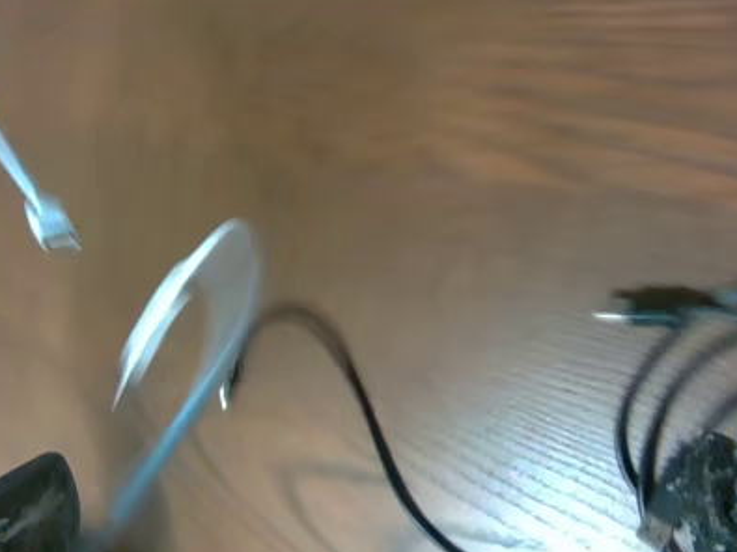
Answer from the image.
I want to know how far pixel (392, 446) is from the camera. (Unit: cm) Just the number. 35.7
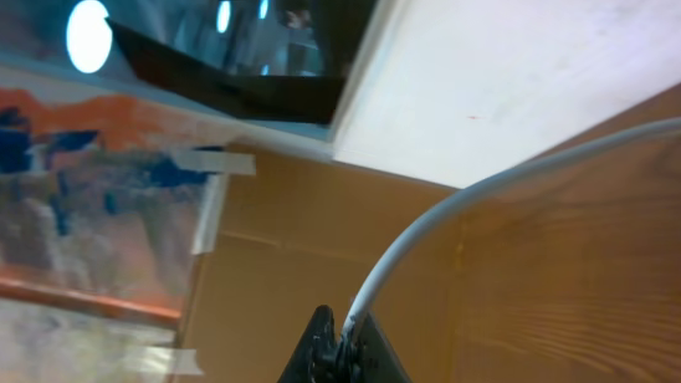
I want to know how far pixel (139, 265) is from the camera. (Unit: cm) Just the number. 86.1
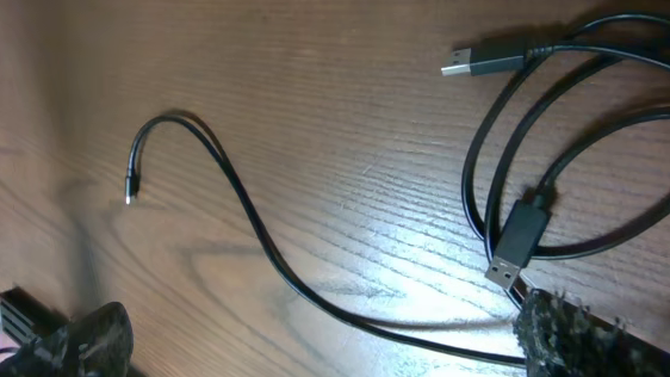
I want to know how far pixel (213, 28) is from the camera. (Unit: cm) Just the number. 25.1
